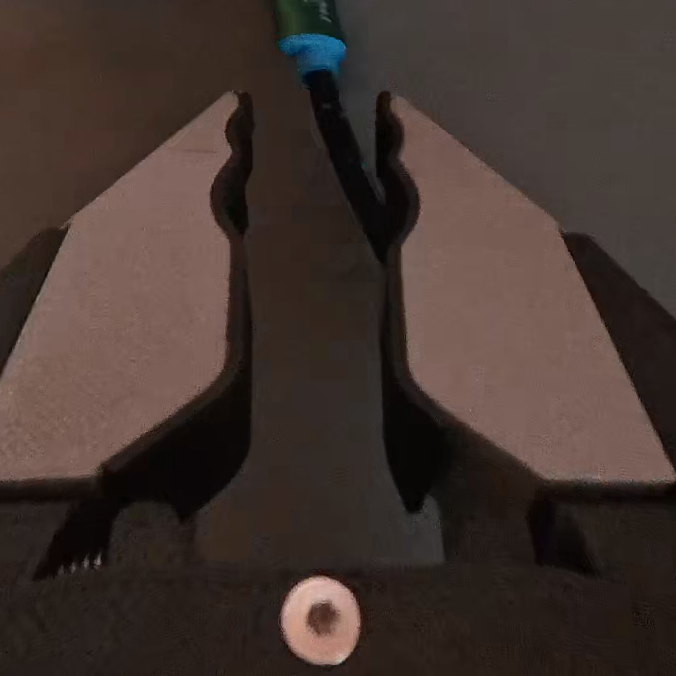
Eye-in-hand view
Prompt: what depth is the spot at pixel (x=79, y=364) at
Roughly is fine. Write numbers in words.
Response: Eight centimetres.

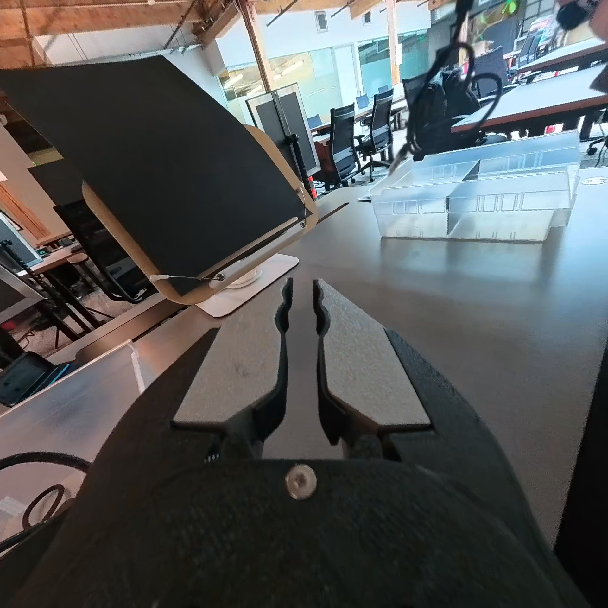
Prompt: what depth is the white stand seen at (x=271, y=271) at
Roughly is fine. Write numbers in words.
Response: Fifty-six centimetres.

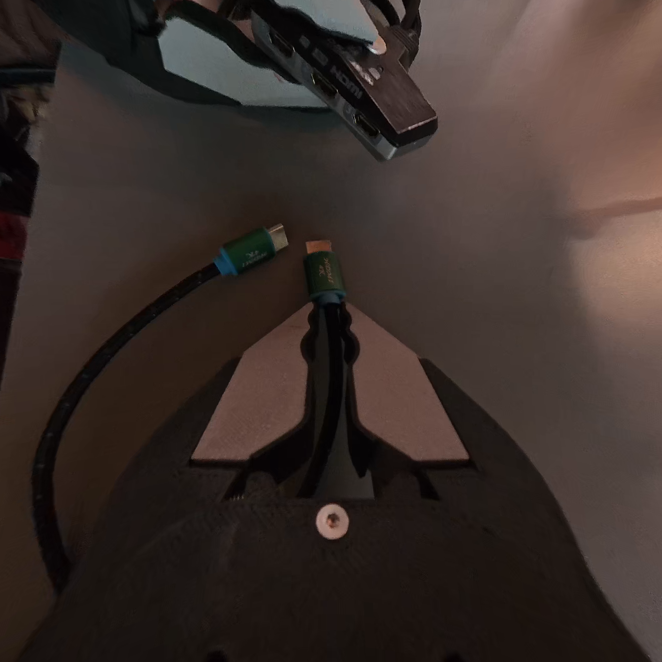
Prompt: what depth is the spot at pixel (x=629, y=234) at
Roughly is fine. Write numbers in words.
Response: Eighteen centimetres.

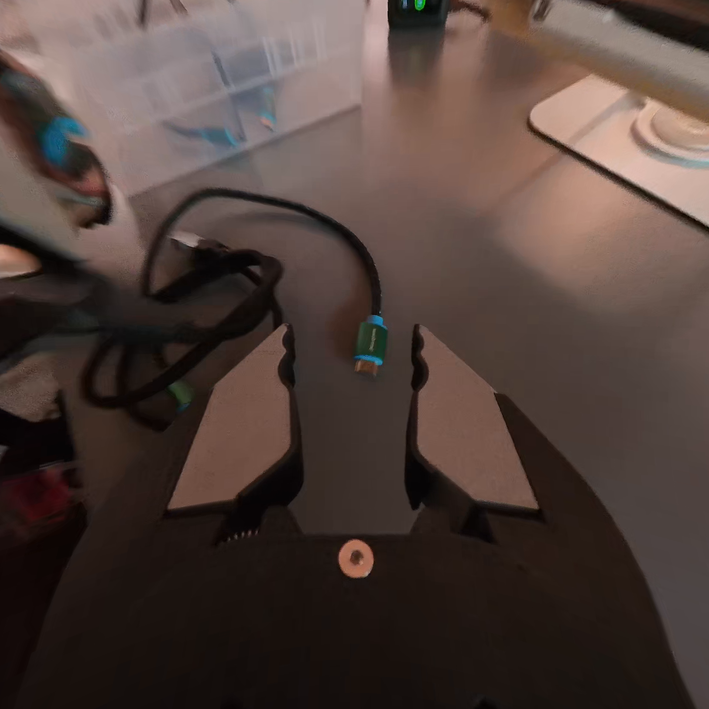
Prompt: what depth is the spot at pixel (x=15, y=294) at
Roughly is fine. Write numbers in words.
Response: Eight centimetres.

